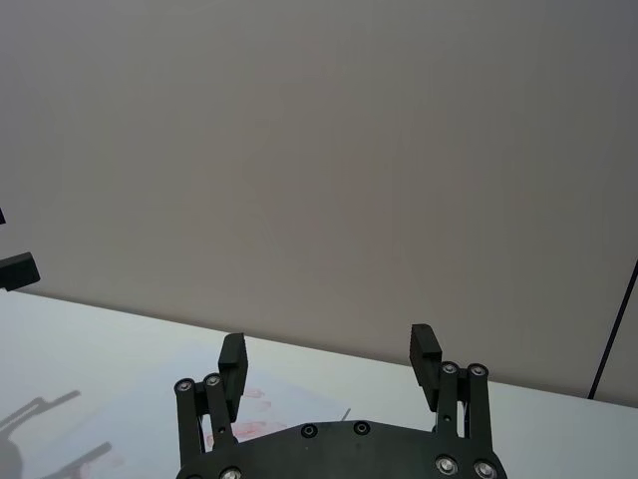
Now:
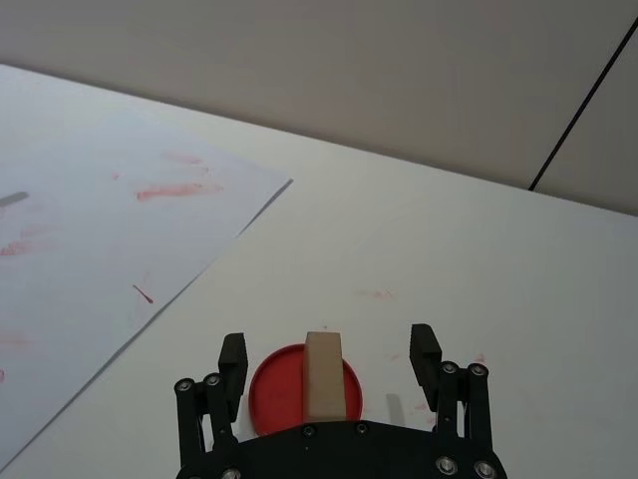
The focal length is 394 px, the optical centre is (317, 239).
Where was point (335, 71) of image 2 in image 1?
[378, 301]
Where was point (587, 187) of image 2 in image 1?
out of view
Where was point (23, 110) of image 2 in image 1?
[107, 349]
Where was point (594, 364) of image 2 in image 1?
out of view
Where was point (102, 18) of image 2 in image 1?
[180, 269]
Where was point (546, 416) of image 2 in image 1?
out of view
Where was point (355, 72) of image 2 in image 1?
[396, 302]
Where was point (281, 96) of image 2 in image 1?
[330, 322]
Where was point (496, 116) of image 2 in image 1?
[535, 332]
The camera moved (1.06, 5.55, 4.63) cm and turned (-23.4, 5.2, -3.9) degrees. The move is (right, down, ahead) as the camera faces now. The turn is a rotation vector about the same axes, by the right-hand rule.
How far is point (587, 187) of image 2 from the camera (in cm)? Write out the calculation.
In image 1: out of view, so can't triangulate
Depth ≈ 39.0 cm
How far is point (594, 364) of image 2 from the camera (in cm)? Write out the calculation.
In image 1: out of view, so can't triangulate
Depth ≈ 27.1 cm
